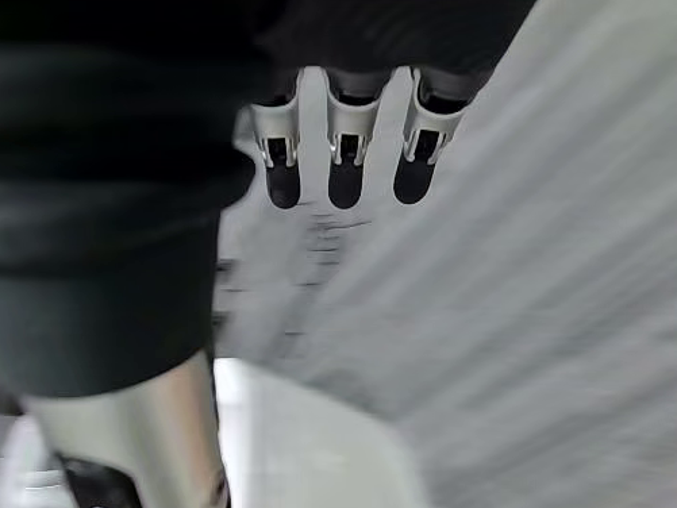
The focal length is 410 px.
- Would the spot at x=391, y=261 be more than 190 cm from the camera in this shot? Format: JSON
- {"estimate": false}
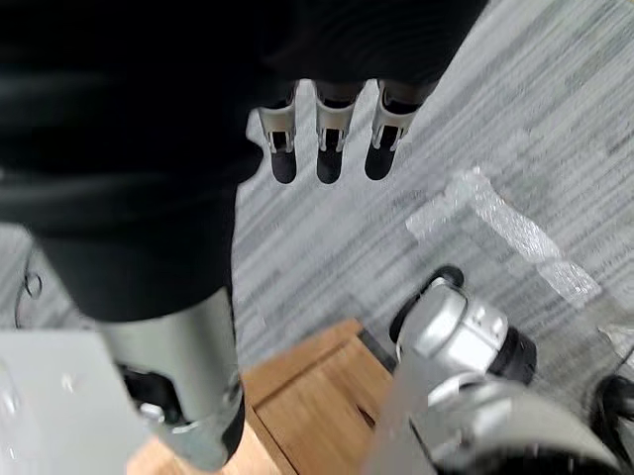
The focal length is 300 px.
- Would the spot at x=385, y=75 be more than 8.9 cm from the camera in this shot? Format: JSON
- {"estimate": false}
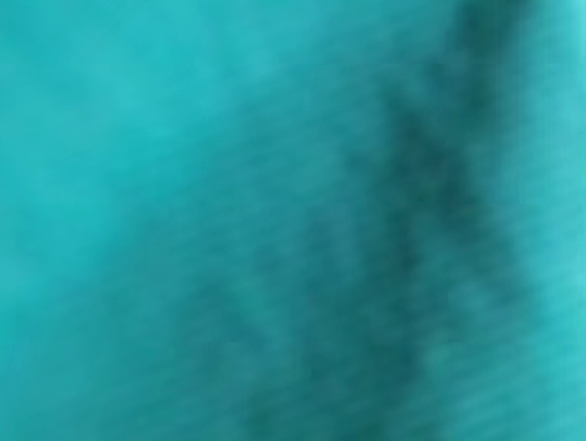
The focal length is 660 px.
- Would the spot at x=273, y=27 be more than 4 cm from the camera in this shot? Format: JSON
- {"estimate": true}
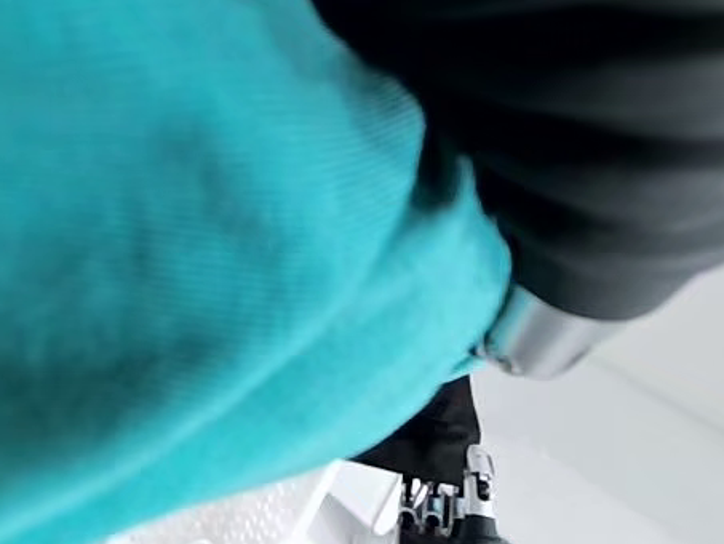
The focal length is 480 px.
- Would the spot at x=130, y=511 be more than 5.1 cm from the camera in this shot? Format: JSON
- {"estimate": true}
